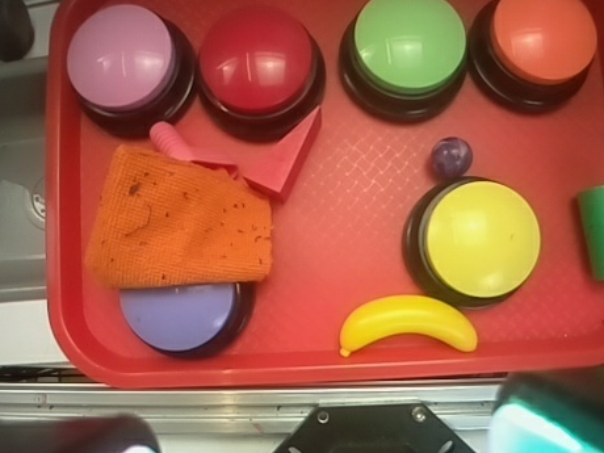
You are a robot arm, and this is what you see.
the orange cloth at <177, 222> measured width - 2.6 inches
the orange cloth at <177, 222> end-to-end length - 3.8 inches
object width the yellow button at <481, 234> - 2.8 inches
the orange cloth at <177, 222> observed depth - 9.2 inches
